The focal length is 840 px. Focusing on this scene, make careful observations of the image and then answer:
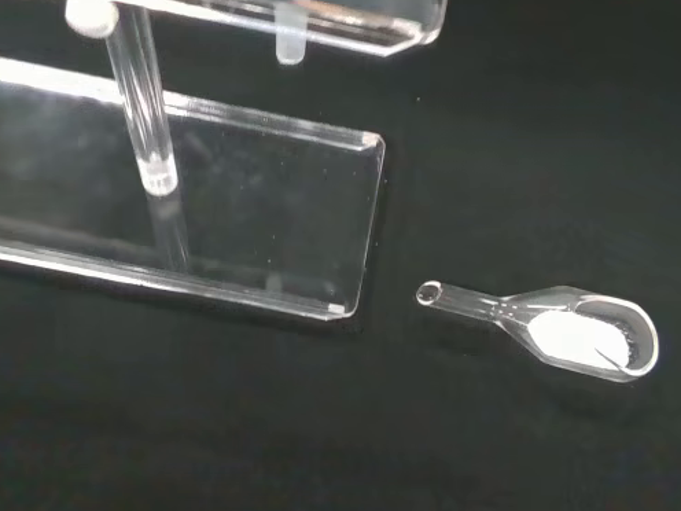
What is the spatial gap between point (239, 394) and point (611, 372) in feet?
0.534

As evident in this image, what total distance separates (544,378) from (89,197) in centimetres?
22.0

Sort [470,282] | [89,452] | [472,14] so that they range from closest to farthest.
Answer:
1. [89,452]
2. [470,282]
3. [472,14]

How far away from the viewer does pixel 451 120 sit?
42.2cm

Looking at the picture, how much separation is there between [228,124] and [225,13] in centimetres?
19.4

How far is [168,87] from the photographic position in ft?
1.358

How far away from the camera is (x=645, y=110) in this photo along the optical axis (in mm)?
435

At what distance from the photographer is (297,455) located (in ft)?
1.142

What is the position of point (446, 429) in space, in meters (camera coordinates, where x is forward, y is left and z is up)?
(0.359, -0.045, -0.074)

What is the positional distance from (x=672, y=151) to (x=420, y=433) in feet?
0.650

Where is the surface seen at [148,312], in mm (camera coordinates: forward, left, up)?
(366, 83, -25)

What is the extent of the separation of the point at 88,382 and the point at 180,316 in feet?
0.152

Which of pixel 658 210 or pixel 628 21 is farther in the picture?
pixel 628 21

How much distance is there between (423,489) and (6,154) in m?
0.240

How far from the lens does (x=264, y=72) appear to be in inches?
16.65

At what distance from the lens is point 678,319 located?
39.0 cm

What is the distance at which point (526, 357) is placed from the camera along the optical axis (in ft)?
1.231

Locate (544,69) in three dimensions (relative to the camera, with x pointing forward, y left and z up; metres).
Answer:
(0.440, -0.107, 0.098)

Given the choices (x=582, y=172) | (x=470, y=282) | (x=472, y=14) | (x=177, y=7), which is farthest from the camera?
(x=472, y=14)

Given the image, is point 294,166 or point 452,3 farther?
point 452,3

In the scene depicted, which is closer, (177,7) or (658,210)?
(177,7)

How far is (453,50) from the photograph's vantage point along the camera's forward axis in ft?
1.441

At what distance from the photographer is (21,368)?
0.352m
